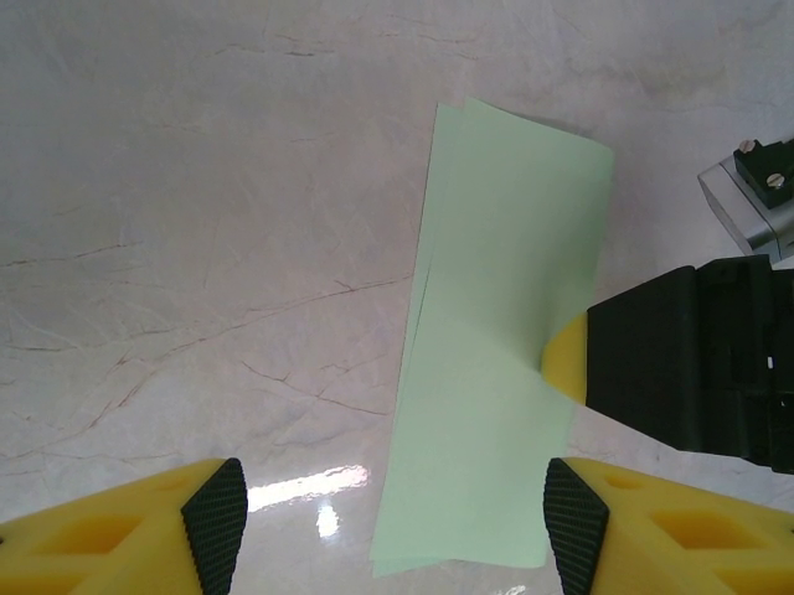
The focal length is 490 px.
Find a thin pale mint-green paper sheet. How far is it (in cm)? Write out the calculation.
Pixel: (480, 427)
Edge pixels: (461, 558), (528, 122)
Size in pixels = sqrt((528 - 461)^2 + (558 - 122)^2) = 441 px
Real size: about 19.8 cm
Depth = focal length * real size / size in pixels = 490 * 19.8 / 441 = 22.0 cm
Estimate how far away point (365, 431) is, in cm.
18.5
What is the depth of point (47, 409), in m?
0.129
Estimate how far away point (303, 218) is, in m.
0.163
